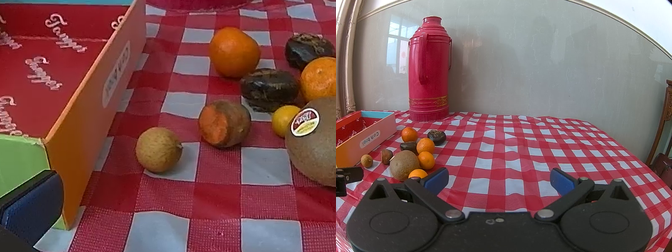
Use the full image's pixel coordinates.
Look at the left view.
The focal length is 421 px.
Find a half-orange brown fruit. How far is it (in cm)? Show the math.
Location: (224, 124)
Edge pixels: (198, 124), (251, 124)
Size in the image = 251 - 198 = 53 px
True size: about 3.3 cm
Distance = focal length * true size / size in the image = 421 * 3.3 / 53 = 26.2 cm
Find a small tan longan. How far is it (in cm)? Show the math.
Location: (159, 149)
Edge pixels: (141, 133), (175, 166)
Size in the image = sqrt((175 - 141)^2 + (166 - 133)^2) = 47 px
True size: about 2.7 cm
Distance = focal length * true size / size in the image = 421 * 2.7 / 47 = 24.2 cm
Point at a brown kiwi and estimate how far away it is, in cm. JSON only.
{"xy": [335, 147], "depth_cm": 21.4}
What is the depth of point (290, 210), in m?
0.21
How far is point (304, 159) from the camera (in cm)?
22.3
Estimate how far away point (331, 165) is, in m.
0.21
